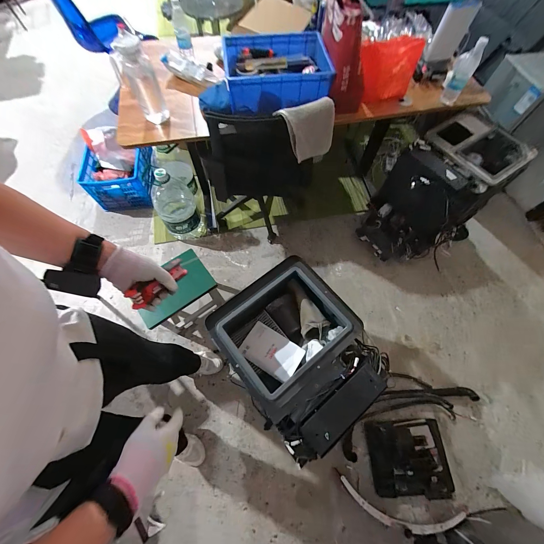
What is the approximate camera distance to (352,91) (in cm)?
105.5

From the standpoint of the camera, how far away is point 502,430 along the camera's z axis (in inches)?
47.67

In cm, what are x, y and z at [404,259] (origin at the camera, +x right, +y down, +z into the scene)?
(75.7, -7.0, 141.0)

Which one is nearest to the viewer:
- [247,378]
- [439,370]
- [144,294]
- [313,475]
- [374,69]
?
[144,294]

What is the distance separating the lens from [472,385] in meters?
1.243

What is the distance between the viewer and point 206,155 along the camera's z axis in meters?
1.116

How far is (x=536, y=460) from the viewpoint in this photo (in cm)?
116.1

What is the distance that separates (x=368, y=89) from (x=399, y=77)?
5.00 inches

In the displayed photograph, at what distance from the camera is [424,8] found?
125.4cm

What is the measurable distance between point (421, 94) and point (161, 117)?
1.064m

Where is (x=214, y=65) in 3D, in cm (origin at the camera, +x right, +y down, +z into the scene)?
(-26.1, -93.4, 111.7)

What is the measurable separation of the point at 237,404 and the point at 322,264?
2.953 feet

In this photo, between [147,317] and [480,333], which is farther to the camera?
[480,333]

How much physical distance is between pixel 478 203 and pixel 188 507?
184.3 centimetres

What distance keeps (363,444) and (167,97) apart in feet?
5.725

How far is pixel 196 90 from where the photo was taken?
3.447ft

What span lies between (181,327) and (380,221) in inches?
50.49

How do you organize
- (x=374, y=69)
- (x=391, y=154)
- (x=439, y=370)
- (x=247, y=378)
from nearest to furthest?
(x=247, y=378), (x=374, y=69), (x=439, y=370), (x=391, y=154)

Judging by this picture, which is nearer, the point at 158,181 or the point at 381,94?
the point at 381,94

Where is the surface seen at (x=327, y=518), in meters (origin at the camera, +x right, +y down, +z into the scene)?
(0.238, 1.051, 1.050)

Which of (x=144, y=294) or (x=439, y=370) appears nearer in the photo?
(x=144, y=294)

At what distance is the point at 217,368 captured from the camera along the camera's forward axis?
1.239 meters

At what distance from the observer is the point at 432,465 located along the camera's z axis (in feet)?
3.472
